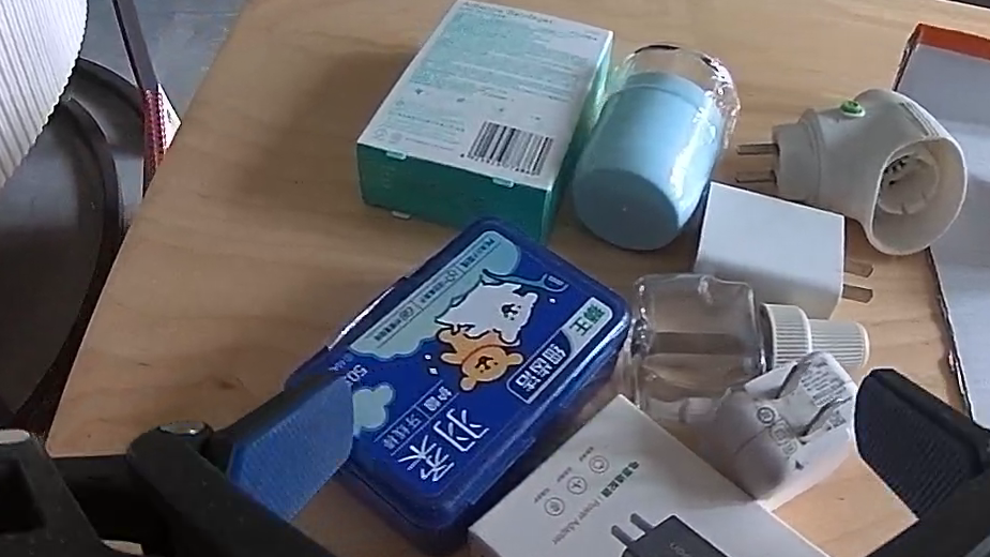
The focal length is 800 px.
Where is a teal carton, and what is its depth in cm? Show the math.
Location: (482, 129)
Endpoints: (387, 94), (583, 141)
Apparent size = √((583 − 387)² + (141 − 94)²) = 202 px
Physical size ≈ 7.2 cm
Depth = focal length × physical size ÷ apparent size = 800 × 7.2 ÷ 202 = 28.5 cm
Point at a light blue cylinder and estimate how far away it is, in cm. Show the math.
Location: (649, 157)
Endpoints: (610, 242), (688, 79)
Apparent size = √((688 − 610)² + (242 − 79)²) = 181 px
Physical size ≈ 6.3 cm
Depth = focal length × physical size ÷ apparent size = 800 × 6.3 ÷ 181 = 27.8 cm
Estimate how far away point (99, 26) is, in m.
0.908
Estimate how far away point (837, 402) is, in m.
0.199
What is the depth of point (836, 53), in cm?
38.9
